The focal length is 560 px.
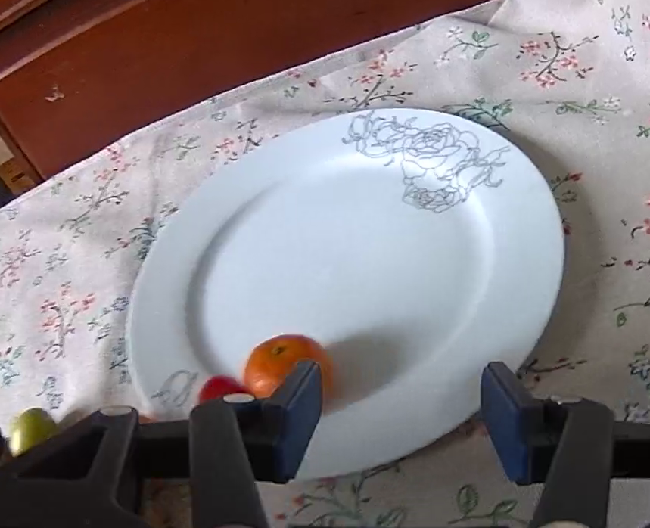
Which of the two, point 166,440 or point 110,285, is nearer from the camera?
point 166,440

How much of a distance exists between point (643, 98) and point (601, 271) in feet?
0.371

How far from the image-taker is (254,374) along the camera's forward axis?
0.662ft

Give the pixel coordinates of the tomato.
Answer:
(221, 387)

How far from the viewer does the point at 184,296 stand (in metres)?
0.273

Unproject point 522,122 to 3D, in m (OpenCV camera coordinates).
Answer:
(0.101, -0.073, 0.272)

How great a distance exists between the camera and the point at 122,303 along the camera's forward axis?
0.971ft

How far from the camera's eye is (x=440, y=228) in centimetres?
24.9

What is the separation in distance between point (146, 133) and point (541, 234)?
29.9 cm

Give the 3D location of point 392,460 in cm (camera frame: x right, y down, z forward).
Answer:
(2.1, 6.6, 18.0)

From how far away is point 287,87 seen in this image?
1.232 ft

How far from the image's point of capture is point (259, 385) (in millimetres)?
199

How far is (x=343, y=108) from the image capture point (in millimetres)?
342

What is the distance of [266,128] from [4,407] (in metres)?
0.233

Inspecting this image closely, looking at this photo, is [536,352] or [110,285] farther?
[110,285]

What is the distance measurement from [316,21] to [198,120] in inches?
4.18

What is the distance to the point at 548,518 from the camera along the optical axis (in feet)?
0.197

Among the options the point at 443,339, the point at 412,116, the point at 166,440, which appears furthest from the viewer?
the point at 412,116
